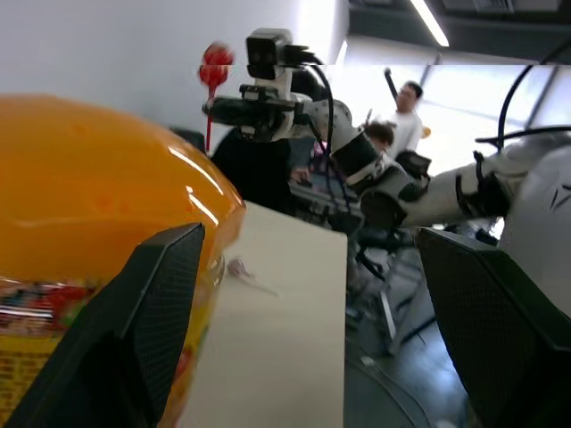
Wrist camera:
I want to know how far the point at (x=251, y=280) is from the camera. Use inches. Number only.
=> 21.2
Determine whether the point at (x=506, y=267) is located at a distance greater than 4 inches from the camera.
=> no
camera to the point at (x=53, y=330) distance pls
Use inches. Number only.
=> 4.6
